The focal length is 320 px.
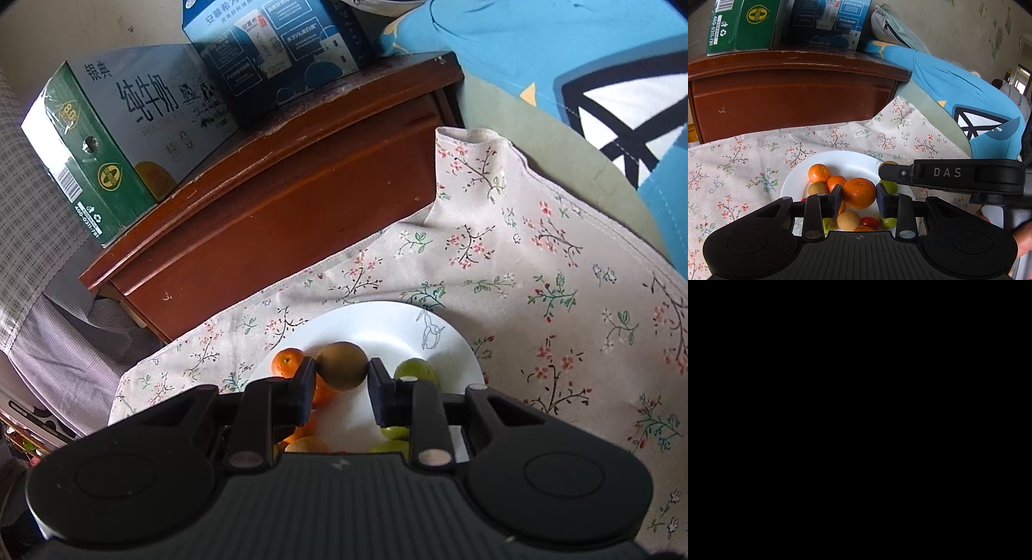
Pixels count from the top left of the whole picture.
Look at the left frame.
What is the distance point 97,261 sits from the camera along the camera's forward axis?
29.9 centimetres

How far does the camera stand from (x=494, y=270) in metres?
0.253

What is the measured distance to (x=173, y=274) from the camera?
344 millimetres

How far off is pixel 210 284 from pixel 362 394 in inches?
9.08

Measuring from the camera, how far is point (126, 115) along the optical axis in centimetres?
24.3

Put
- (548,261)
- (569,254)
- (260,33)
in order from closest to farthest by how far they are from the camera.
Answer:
(569,254)
(548,261)
(260,33)

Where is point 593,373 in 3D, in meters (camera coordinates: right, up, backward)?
(0.167, -0.055, -0.156)

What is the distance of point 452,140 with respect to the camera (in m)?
0.228

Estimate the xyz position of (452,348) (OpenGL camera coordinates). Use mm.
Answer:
(79, -41, -212)

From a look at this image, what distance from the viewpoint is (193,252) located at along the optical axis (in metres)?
0.330

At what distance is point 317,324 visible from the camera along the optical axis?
0.961 ft

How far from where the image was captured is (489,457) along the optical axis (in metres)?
0.054

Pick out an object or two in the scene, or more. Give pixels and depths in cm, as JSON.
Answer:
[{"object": "green carton", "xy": [99, 142], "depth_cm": 22.3}, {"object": "blue carton", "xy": [275, 47], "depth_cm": 37.4}]

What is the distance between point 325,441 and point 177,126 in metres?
0.391

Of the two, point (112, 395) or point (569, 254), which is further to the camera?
point (112, 395)

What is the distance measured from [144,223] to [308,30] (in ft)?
1.130

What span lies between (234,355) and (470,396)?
30.0cm
